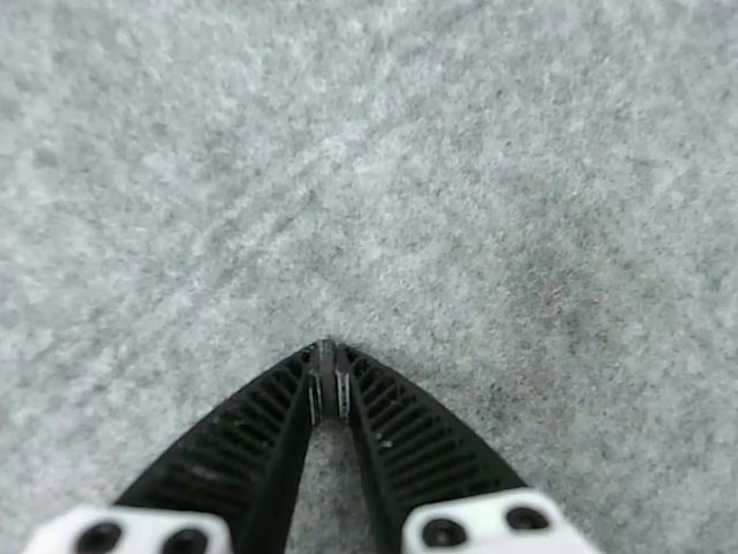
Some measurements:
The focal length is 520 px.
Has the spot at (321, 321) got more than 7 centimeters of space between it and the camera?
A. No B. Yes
B

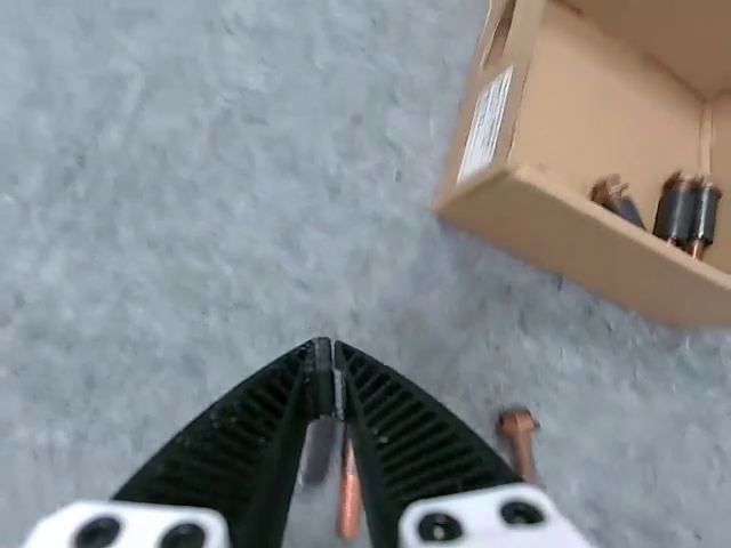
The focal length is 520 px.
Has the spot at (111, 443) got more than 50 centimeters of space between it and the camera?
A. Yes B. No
B

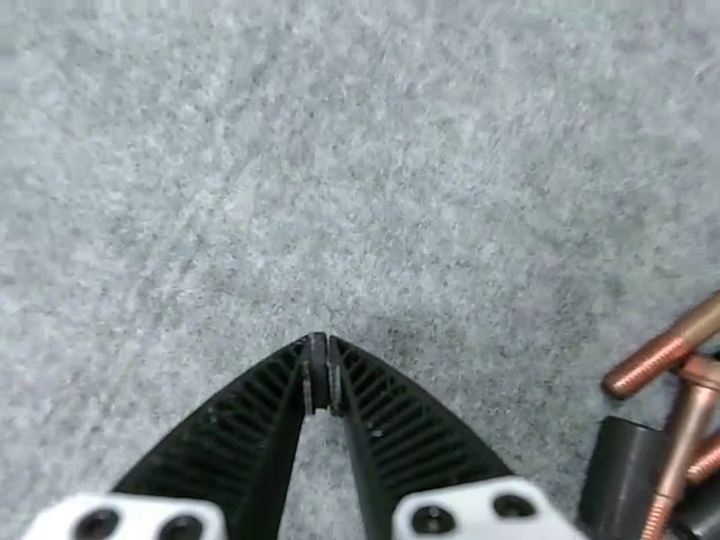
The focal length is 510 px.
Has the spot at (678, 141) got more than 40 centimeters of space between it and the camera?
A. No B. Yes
A

